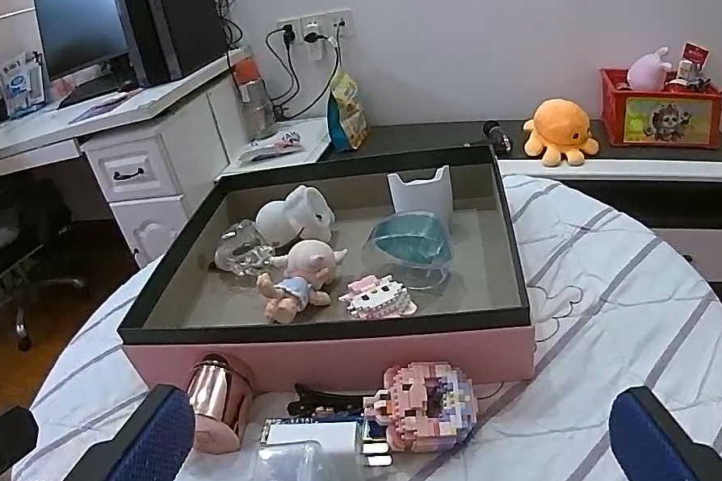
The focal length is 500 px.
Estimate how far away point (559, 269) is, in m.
0.381
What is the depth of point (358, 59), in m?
1.456
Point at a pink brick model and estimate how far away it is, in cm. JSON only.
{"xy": [423, 405], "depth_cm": 26.6}
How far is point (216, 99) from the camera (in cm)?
134.9
